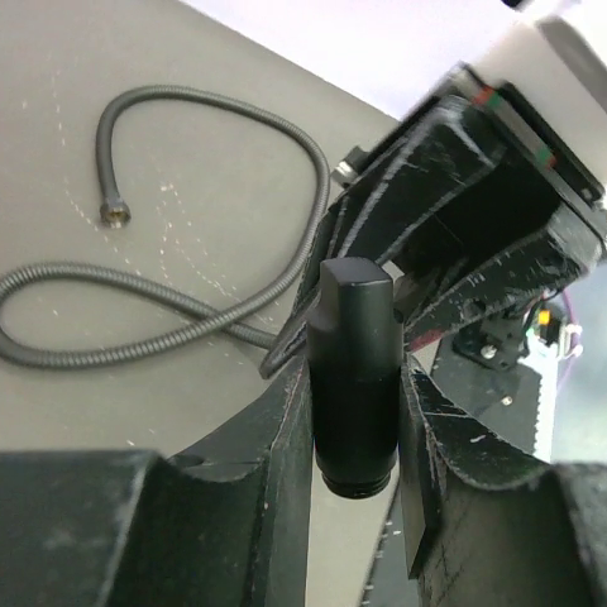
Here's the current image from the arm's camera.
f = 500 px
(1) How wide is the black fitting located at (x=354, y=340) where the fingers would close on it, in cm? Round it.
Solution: 2
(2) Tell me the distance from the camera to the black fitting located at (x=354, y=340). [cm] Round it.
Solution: 12
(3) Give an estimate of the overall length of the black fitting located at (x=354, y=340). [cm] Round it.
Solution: 7
